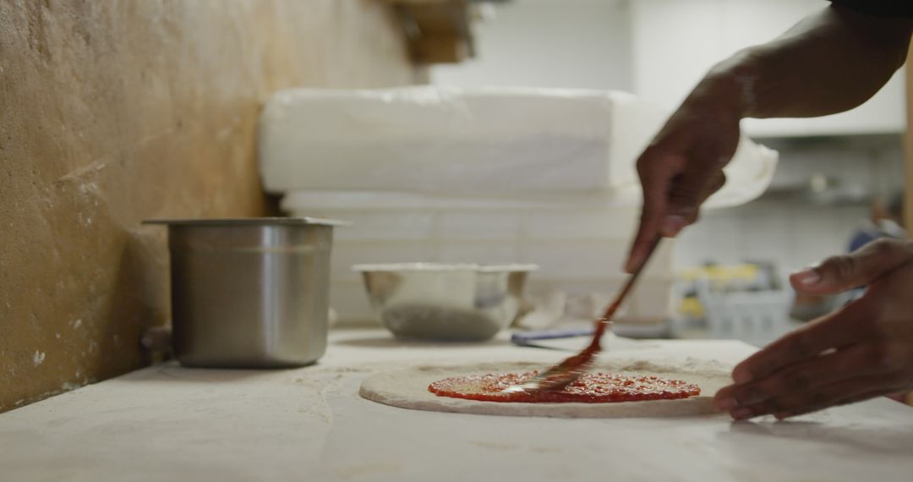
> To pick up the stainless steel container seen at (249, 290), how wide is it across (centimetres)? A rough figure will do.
15
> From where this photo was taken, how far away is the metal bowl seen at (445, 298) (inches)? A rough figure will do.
54
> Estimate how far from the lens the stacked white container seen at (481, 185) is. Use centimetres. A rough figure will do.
158
